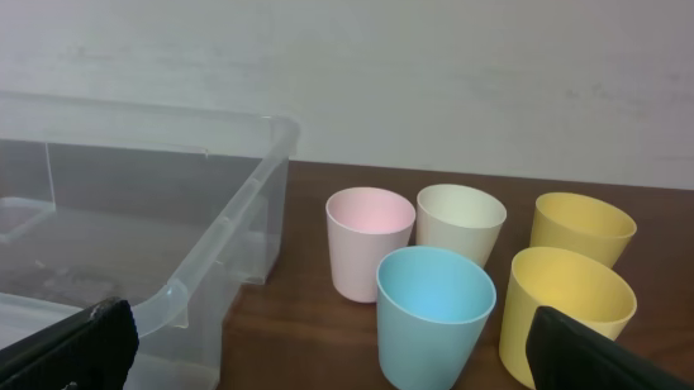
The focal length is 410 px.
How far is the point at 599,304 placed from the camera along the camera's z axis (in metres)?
0.300

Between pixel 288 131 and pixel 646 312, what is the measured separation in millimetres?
359

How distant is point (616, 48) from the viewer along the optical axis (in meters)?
0.538

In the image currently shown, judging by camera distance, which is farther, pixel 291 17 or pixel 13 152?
pixel 291 17

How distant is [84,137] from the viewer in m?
0.394

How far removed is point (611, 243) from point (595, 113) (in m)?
0.300

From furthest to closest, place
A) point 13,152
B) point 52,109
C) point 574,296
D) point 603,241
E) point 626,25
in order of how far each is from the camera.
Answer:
point 626,25
point 13,152
point 52,109
point 603,241
point 574,296

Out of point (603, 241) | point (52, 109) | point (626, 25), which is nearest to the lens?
point (603, 241)

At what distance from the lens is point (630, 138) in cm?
59.2

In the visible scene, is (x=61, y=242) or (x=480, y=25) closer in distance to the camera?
(x=61, y=242)

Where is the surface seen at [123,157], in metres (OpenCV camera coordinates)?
(-0.224, -0.037, 0.397)

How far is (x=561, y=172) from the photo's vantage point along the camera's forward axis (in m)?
0.621

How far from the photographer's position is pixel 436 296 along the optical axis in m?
0.317

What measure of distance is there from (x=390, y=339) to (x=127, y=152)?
0.306 m

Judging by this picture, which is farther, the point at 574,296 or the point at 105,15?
the point at 105,15

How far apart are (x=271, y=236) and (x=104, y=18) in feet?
1.331

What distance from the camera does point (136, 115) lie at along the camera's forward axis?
1.236 feet

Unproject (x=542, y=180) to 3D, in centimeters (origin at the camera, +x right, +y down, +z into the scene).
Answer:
(29.0, -2.2, 62.4)

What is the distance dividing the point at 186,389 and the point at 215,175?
206 mm

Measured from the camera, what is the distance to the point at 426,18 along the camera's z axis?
52.7cm

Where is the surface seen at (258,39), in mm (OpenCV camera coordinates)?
(-118, -207, 538)

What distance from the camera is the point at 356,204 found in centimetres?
37.9

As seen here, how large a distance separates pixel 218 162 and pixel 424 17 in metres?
0.329
